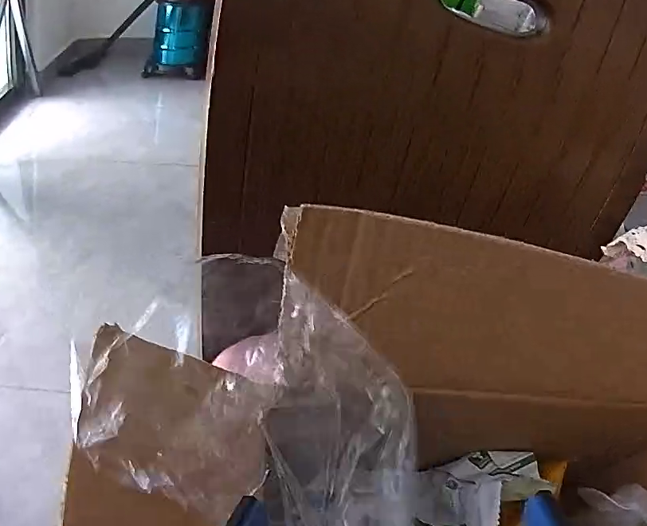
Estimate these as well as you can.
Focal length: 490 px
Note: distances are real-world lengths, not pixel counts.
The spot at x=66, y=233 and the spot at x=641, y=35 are 1.29 metres apart.
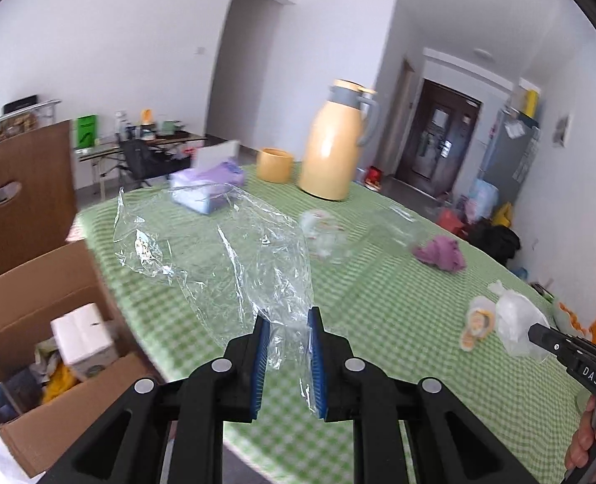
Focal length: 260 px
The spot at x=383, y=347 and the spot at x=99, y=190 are 2.46 metres apart.
